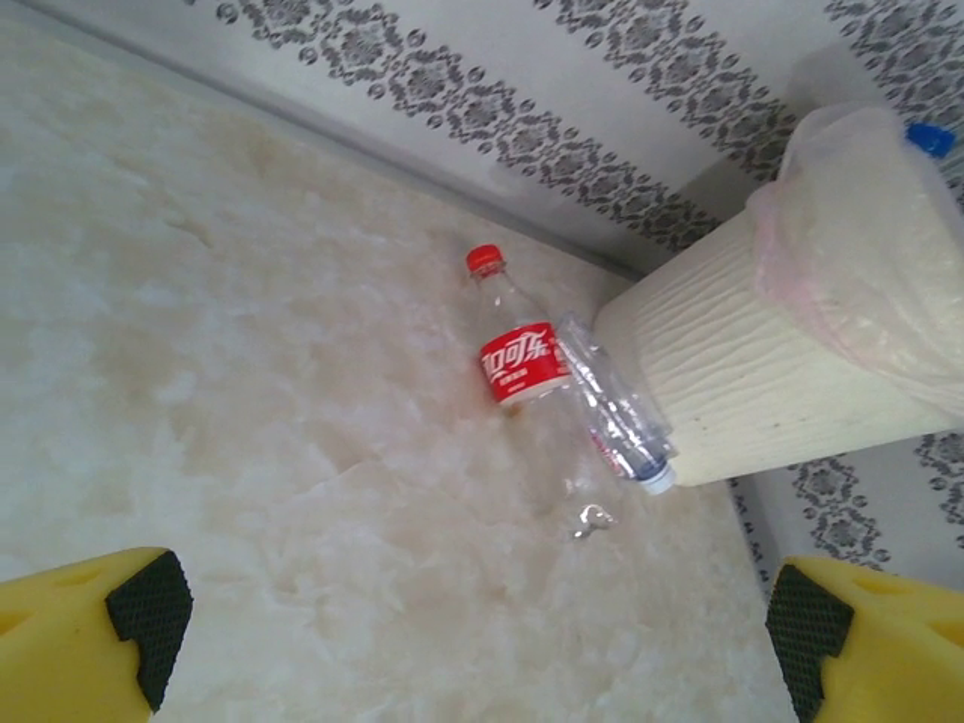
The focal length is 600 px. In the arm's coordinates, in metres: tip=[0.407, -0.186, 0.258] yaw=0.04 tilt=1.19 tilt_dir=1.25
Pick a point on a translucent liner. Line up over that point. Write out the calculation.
Translucent liner: pixel (857, 255)
Spot straight below the gripper: (94, 689)
Gap right in the picture ≈ 0.320 m
Gap up in the picture ≈ 0.264 m
Picture right, in the arm's axes = (cos(yaw), sin(yaw)) = (cos(0.04), sin(0.04)) = (0.999, 0.040)
Picture up, in the arm's axes = (-sin(yaw), cos(yaw)) = (-0.040, 0.999)
Move = gap right · picture right + gap up · picture up = 0.320 · (0.999, 0.040) + 0.264 · (-0.040, 0.999) = (0.309, 0.277) m
New position = tip + move = (0.407, -0.186) + (0.309, 0.277) = (0.716, 0.091) m
Distance to move = √(0.309² + 0.277²) = 0.415 m
Lined up to begin with (within 0.02 m)? 0.415 ≥ 0.02, so no
